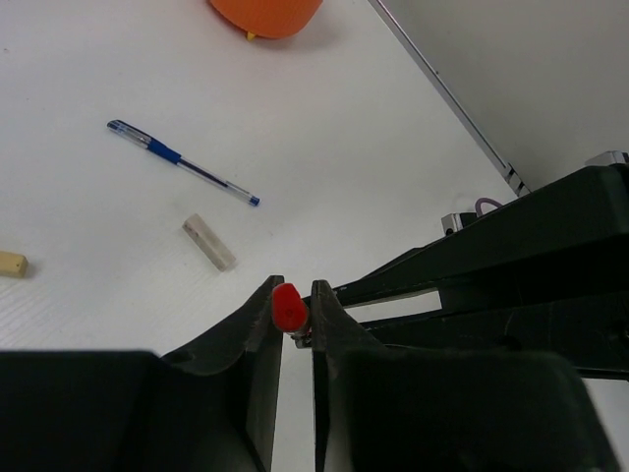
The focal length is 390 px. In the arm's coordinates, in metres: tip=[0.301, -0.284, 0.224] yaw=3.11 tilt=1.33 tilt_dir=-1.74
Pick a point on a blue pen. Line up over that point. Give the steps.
Blue pen: pixel (182, 162)
Going straight down, the gripper lands at: (181, 348)
Offset right in the picture ≈ -0.024 m
Offset up in the picture ≈ 0.164 m
Picture right, in the arm's axes = (cos(yaw), sin(yaw)) = (cos(3.11), sin(3.11)) = (-1.000, 0.032)
Picture up, in the arm's axes = (-sin(yaw), cos(yaw)) = (-0.032, -1.000)
Move = offset right · picture right + offset up · picture up = -0.024 · (-1.000, 0.032) + 0.164 · (-0.032, -1.000) = (0.019, -0.165) m
New position = tip + move = (0.301, -0.284) + (0.019, -0.165) = (0.320, -0.449) m
Length of the move = √(0.019² + (-0.165)²) = 0.166 m
Lined up before the move (within 0.02 m)? 0.166 ≥ 0.02, so no
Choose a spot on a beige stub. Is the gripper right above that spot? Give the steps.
Beige stub: pixel (208, 243)
Going straight down, the gripper lands at: (181, 348)
Offset right in the picture ≈ 0.006 m
Offset up in the picture ≈ 0.086 m
Picture right, in the arm's axes = (cos(yaw), sin(yaw)) = (cos(3.11), sin(3.11)) = (-1.000, 0.032)
Picture up, in the arm's axes = (-sin(yaw), cos(yaw)) = (-0.032, -1.000)
Move = offset right · picture right + offset up · picture up = 0.006 · (-1.000, 0.032) + 0.086 · (-0.032, -1.000) = (-0.009, -0.086) m
New position = tip + move = (0.301, -0.284) + (-0.009, -0.086) = (0.292, -0.370) m
Length of the move = √((-0.009)² + (-0.086)²) = 0.086 m
Lined up (within 0.02 m)? 0.086 ≥ 0.02, so no
